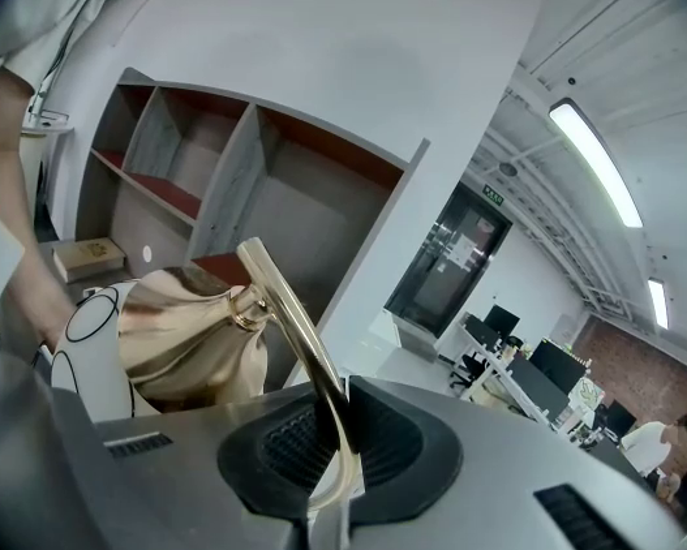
Question: Estimate the camera's range to the spot at pixel (493,318). Measure in cm.
Answer: about 254 centimeters

Question: Estimate the camera's range to the spot at pixel (443,282). Measure in cm.
Answer: about 305 centimeters

Question: Estimate the camera's range to the spot at pixel (463,190). Measure in cm.
Answer: about 268 centimeters

Question: Estimate the camera's range to the spot at pixel (522,361). Measure in cm.
Answer: about 143 centimeters

